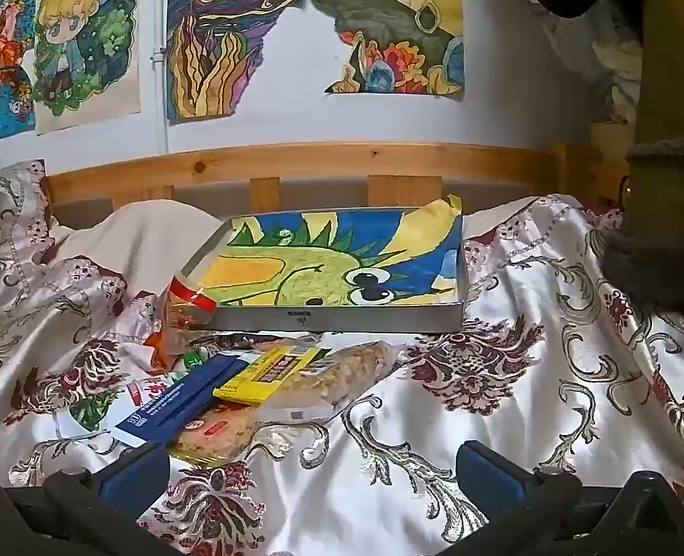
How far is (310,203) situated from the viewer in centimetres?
71.3

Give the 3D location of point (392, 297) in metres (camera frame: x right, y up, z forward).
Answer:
(0.056, -0.021, 0.499)

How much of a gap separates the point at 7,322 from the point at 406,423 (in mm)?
456

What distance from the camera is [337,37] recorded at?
27.04 inches

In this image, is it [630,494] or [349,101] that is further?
[349,101]

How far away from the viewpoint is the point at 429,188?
0.692 metres

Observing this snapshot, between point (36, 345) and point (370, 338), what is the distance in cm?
35.3

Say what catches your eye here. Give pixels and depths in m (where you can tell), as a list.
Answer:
- orange-red packet [184,315]: 0.442 m
- yellow packet [269,377]
- blue packet [184,398]: 0.312 m

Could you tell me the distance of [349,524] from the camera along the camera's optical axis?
22.5 centimetres

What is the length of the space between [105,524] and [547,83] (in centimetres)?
85.1

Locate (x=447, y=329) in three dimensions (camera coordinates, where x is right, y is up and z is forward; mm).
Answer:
(104, -49, 430)

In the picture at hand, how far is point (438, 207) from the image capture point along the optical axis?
614mm

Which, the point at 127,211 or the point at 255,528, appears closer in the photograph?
the point at 255,528

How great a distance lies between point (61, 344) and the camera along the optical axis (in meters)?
0.433

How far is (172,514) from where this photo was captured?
208 millimetres

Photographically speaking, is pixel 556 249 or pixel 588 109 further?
pixel 588 109

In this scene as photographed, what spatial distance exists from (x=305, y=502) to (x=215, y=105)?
0.688 meters

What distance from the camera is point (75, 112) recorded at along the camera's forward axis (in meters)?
0.722
